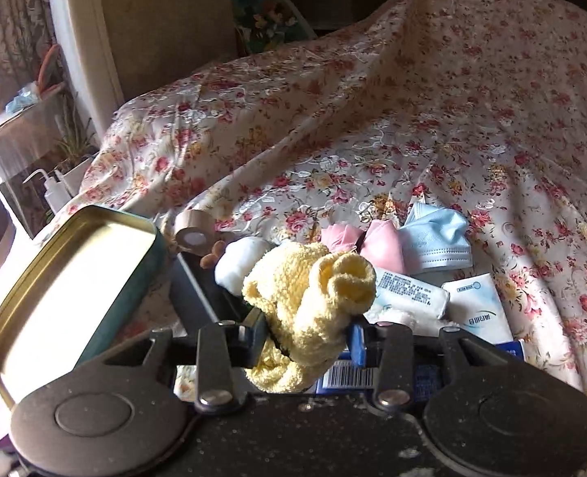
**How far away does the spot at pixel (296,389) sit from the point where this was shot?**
It's about 13.2 centimetres away.

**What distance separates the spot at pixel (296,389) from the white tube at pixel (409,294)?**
Looks like 13.2 centimetres.

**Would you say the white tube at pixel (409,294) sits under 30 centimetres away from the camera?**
Yes.

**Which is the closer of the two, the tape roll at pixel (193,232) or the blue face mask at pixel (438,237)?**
I'd say the blue face mask.

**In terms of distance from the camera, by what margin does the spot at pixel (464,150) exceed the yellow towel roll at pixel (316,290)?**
About 28.3 centimetres further away.

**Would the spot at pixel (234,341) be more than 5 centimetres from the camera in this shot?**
Yes.

